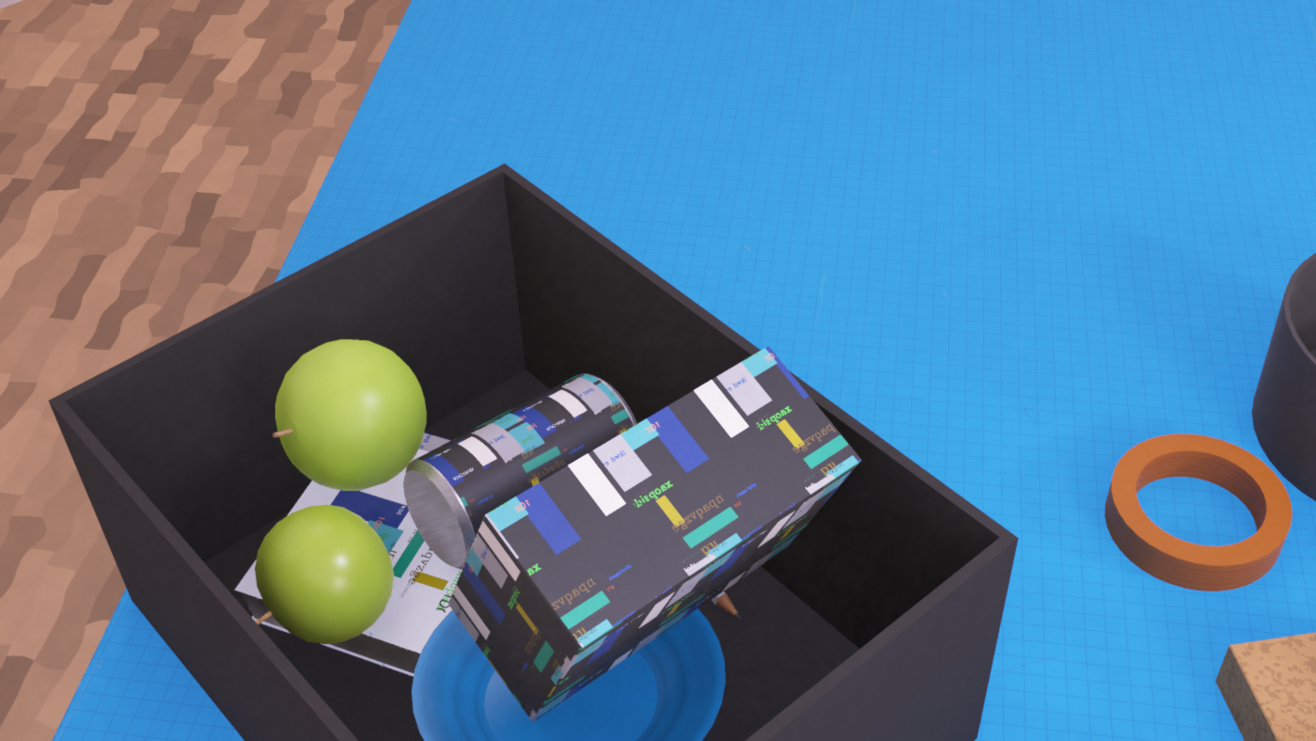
**farther from camera: the point at column 513, row 265 or the point at column 205, row 638?**
the point at column 513, row 265

**farther from camera: the can located at column 508, row 460 or the box located at column 647, row 529?**
the can

**farther from camera: the point at column 202, row 188 or the point at column 502, row 535?**
the point at column 202, row 188

**farther from camera: the point at column 285, row 676 or the point at column 1225, row 427?**
the point at column 1225, row 427

